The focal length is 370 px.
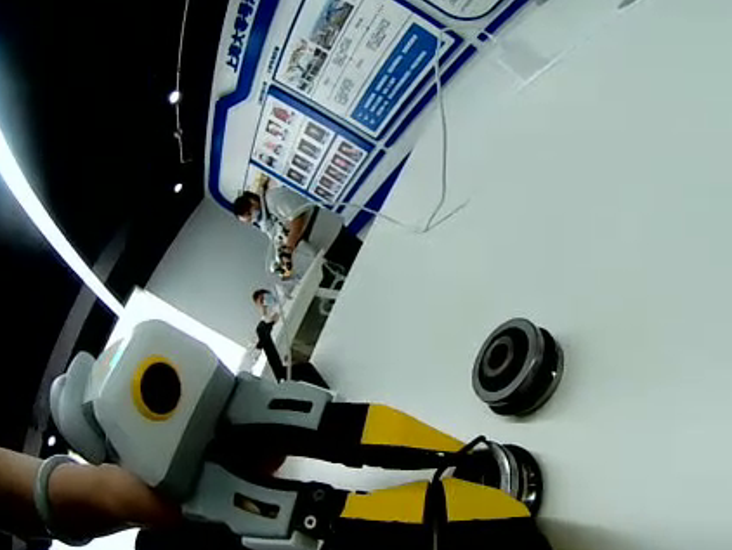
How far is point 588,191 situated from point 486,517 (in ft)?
0.610

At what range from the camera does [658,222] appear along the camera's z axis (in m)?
0.122

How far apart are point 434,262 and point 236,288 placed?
4600 millimetres

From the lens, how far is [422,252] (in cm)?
40.3

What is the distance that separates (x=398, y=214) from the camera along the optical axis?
2.125 ft

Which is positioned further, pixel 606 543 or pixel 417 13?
pixel 417 13

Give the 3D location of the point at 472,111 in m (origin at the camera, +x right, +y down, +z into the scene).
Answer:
(0.178, -0.296, 0.593)

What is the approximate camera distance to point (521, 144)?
31.3cm

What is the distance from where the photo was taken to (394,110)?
8.342 ft

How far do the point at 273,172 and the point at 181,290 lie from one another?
2033mm

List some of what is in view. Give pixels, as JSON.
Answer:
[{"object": "thin black rubber ring", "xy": [477, 441]}]

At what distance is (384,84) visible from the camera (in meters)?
2.370

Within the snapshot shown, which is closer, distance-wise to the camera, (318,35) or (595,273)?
(595,273)

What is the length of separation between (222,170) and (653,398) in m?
4.558

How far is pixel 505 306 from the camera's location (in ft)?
0.665

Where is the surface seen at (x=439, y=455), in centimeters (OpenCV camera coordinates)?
(2.7, 7.0, 12.8)

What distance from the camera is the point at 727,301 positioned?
0.076 meters
